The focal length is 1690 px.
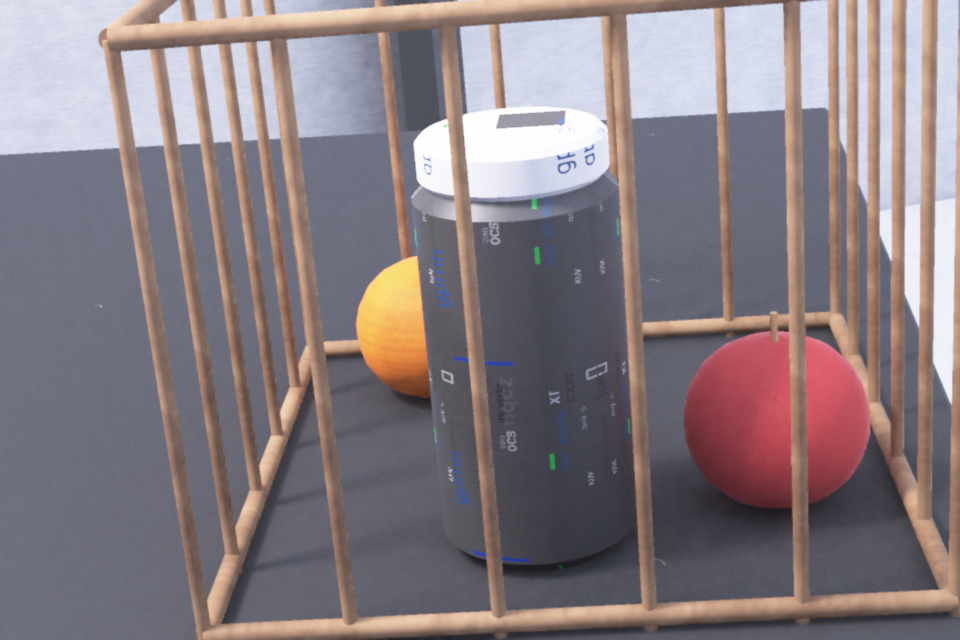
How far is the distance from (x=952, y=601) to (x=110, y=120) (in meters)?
3.019

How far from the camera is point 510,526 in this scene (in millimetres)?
547

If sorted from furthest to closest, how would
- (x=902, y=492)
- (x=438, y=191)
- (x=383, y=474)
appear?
(x=383, y=474) > (x=902, y=492) > (x=438, y=191)

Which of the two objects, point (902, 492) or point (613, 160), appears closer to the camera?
point (902, 492)

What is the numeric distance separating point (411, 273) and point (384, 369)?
40mm

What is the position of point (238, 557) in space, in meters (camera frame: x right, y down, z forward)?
(-0.081, 0.080, 0.570)

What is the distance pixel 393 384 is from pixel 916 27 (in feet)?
10.932

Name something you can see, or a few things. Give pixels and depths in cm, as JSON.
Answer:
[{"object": "jar", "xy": [530, 335], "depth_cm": 52.2}]

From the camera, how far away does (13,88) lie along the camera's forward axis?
328.5 centimetres

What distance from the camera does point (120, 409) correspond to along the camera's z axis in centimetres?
71.8

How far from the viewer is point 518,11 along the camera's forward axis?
451mm

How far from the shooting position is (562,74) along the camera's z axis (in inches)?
141.34

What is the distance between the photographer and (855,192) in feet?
2.179

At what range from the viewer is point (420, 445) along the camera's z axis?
659mm

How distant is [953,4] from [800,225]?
3533 mm

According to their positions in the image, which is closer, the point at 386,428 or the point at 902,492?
the point at 902,492

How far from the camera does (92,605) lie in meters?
0.561

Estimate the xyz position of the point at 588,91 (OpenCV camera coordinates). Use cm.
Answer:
(23.3, -49.0, 361.9)
